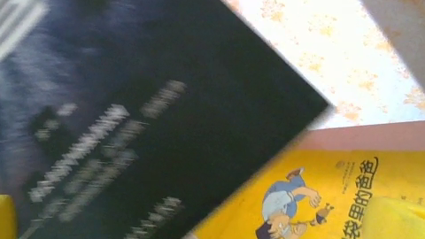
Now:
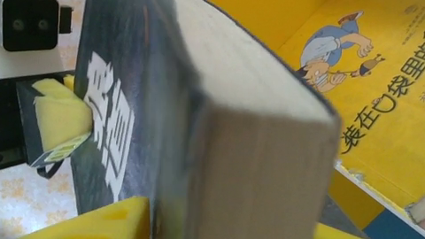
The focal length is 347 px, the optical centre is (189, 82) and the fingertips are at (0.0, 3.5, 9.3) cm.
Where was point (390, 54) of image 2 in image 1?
[336, 202]
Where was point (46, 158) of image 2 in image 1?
out of view
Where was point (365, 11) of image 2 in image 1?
[305, 167]
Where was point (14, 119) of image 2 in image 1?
out of view
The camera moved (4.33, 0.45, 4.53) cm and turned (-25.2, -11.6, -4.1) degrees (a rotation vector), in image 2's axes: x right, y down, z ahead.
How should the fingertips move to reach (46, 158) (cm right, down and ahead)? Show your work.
In image 1: out of view, so can't triangulate
Depth ~ 21.1 cm
Right of the camera = (x - centre x) * depth / focal length = (46 - 189) * 21.1 / 347 = -8.7 cm
Down from the camera = (y - centre y) * depth / focal length = (158 - 82) * 21.1 / 347 = 4.6 cm
Offset = (right, down, depth) - fingertips = (-8.7, 4.6, 21.1) - (0.0, 3.5, 9.3) = (-8.7, 1.1, 11.8) cm
Between the fingers? no
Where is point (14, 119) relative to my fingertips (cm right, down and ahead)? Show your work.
In image 1: out of view, so can't triangulate
Depth ~ 23.7 cm
Right of the camera = (x - centre x) * depth / focal length = (14 - 189) * 23.7 / 347 = -12.0 cm
Down from the camera = (y - centre y) * depth / focal length = (119 - 82) * 23.7 / 347 = 2.5 cm
Offset = (right, down, depth) - fingertips = (-12.0, 2.5, 23.7) - (0.0, 3.5, 9.3) = (-12.0, -1.0, 14.4) cm
Between the fingers? no
